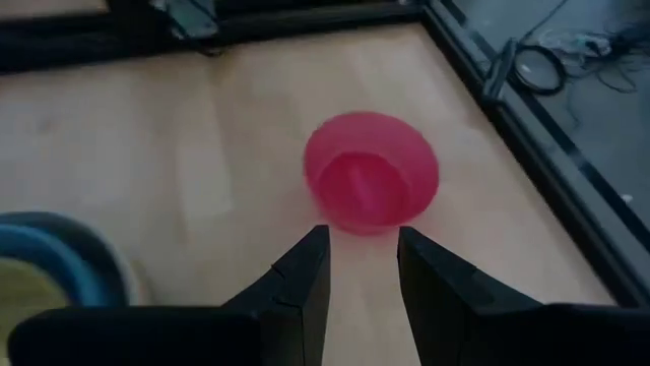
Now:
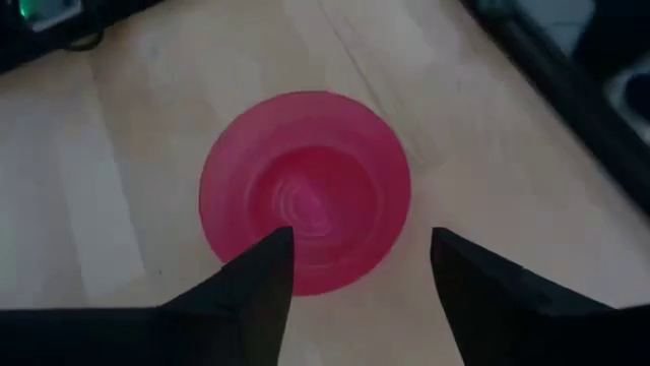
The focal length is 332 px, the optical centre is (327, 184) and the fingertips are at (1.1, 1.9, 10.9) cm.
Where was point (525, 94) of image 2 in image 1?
[504, 154]
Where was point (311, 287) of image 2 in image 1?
[362, 230]
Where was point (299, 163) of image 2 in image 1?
[359, 159]
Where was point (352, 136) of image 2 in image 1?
[398, 148]
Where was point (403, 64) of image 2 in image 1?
[426, 117]
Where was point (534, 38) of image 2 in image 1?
[514, 121]
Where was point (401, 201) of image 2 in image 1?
[426, 199]
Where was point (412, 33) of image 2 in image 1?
[434, 100]
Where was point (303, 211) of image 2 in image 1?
[356, 191]
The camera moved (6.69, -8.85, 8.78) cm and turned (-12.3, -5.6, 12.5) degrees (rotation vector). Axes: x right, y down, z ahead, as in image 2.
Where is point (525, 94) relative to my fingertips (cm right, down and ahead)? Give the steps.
Match in image 1: (504, 154)
Lens distortion: small
Corrected for the turn = (504, 154) rotated by (12.3, 5.6, -12.5) degrees = (540, 29)
Disparity in y = 29 − 94 = -65 px
Pixels from centre = 29 − 184 = -155 px
Depth = (focal length × move down − pixels from centre × move ahead) ÷ disparity = (332 × (-8.85) − (-155) × 8.78) ÷ (-65) = (-2938.2 − (-1360.9)) ÷ (-65) = -1577.3 ÷ (-65) = 24.3 cm
Right of the camera ≈ 14.7 cm
Down from the camera ≈ -6.7 cm
From the fingertips = (right, down, depth) − fingertips = (14.7, -6.7, 24.3) − (1.1, 1.9, 10.9) = (13.6, -8.6, 13.4) cm
If I closed now, would that point be between the fingertips? no
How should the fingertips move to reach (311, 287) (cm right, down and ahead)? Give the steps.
Match in image 1: (362, 230)
Lens distortion: small
Corrected for the turn = (362, 230) rotated by (12.3, 5.6, -12.5) degrees = (396, 147)
Disparity in y = 147 − 287 = -140 px
Pixels from centre = 147 − 184 = -37 px
Depth = (focal length × move down − pixels from centre × move ahead) ÷ disparity = (332 × (-8.85) − (-37) × 8.78) ÷ (-140) = (-2938.2 − (-324.86)) ÷ (-140) = -2613.34 ÷ (-140) = 18.7 cm
Right of the camera = (x − centre x) × depth ÷ focal length = (311 − 327) × 18.7 ÷ 332 = -0.9 cm
Down from the camera = (y − centre y) × depth ÷ focal length = (287 − 184) × 18.7 ÷ 332 = 5.8 cm
From the fingertips = (right, down, depth) − fingertips = (-0.9, 5.8, 18.7) − (1.1, 1.9, 10.9) = (-2.0, 3.9, 7.8) cm
If I closed now, would that point be between the fingertips? no
